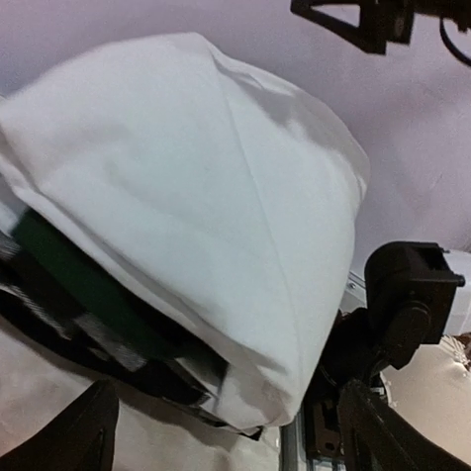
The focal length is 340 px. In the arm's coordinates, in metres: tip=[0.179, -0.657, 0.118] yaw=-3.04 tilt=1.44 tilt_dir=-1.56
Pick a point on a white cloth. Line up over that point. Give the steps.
White cloth: pixel (202, 176)
Where the gripper would land: (115, 468)
Error right in the picture ≈ -0.027 m (as if seen from straight overhead; perspective puts the point's pixel right of the landing spot)
Error up in the picture ≈ 0.088 m
Picture right, in the arm's axes = (cos(yaw), sin(yaw)) = (cos(-3.04), sin(-3.04)) = (-0.995, -0.101)
Picture up, in the arm's axes = (-sin(yaw), cos(yaw)) = (0.101, -0.995)
Move = error right * picture right + error up * picture up = -0.027 * (-0.995, -0.101) + 0.088 * (0.101, -0.995) = (0.036, -0.085) m
Goal = tip + move = (0.179, -0.657) + (0.036, -0.085) = (0.215, -0.742) m
Length of the move = sqrt(0.036^2 + (-0.085)^2) = 0.092 m
Lined up before moving (within 0.02 m)? 0.092 >= 0.02, so no
